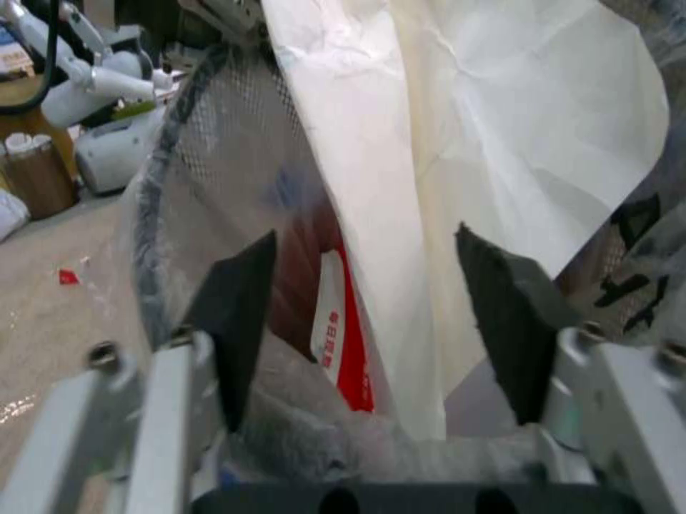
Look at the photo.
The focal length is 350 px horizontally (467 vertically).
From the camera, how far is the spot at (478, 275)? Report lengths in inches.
I'd estimate 4.6 in.
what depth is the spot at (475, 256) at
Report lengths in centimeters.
Somewhere near 12.0 cm.
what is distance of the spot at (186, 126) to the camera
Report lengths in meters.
0.171 m or so.
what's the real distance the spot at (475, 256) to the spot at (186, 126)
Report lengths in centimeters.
~14.3 cm
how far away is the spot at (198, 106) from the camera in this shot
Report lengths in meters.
It's about 0.180 m away.
